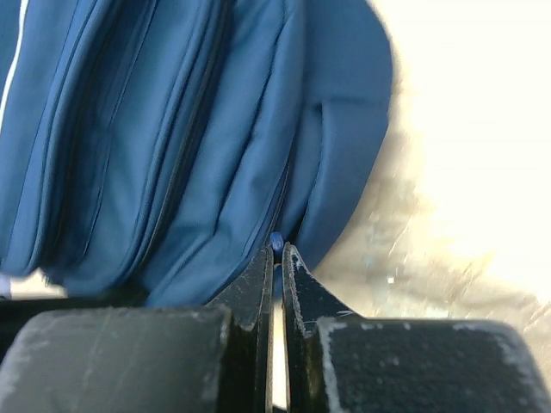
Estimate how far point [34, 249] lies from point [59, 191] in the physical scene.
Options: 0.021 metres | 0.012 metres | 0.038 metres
0.038 metres
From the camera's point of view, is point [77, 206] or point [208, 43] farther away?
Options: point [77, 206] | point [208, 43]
point [77, 206]
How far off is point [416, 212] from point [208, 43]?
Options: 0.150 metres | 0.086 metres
0.150 metres
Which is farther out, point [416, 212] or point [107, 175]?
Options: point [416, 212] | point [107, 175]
point [416, 212]
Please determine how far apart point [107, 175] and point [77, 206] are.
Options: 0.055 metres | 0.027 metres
0.027 metres
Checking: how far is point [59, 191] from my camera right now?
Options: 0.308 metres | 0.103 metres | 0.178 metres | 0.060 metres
0.178 metres
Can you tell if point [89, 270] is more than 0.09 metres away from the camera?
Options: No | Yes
Yes
